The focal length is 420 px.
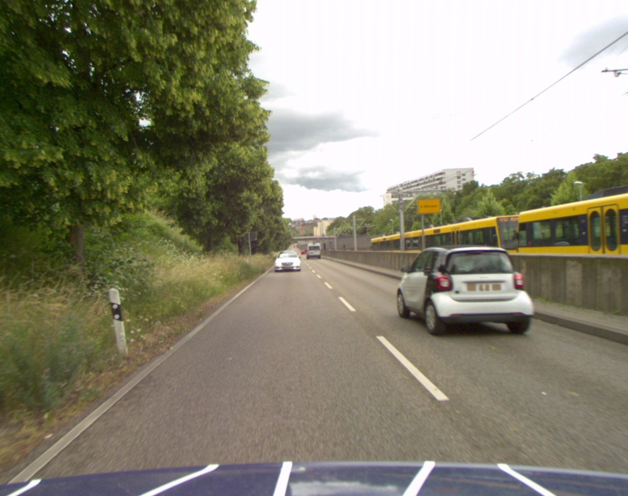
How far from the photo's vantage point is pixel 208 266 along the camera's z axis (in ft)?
52.5

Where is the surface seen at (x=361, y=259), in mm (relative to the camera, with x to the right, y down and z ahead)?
(3962, 1046, 36975)

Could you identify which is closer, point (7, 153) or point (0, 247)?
point (7, 153)

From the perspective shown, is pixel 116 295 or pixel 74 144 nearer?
pixel 74 144

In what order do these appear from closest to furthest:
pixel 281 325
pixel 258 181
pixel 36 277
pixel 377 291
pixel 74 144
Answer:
pixel 74 144, pixel 36 277, pixel 281 325, pixel 377 291, pixel 258 181

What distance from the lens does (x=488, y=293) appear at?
5.88 meters

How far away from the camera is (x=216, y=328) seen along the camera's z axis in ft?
29.5

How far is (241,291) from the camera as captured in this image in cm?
1669

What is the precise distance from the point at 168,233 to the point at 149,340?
18.0 meters

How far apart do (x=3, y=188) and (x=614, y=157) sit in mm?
79141

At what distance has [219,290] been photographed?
49.7ft

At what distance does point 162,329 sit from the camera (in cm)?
860

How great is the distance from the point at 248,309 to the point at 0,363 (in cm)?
777

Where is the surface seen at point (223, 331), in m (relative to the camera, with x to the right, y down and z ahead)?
(-1.95, 1.76, 8.69)

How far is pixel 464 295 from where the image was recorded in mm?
6070

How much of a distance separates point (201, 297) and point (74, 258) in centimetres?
521

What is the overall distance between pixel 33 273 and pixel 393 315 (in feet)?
26.5

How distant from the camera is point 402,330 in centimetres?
843

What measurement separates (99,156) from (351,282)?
47.8 ft

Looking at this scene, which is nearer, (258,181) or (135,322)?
(135,322)

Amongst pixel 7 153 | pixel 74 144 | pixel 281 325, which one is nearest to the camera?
pixel 7 153

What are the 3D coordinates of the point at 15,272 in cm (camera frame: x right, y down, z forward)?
(-586, 48, 783)

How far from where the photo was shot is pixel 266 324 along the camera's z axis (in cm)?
942
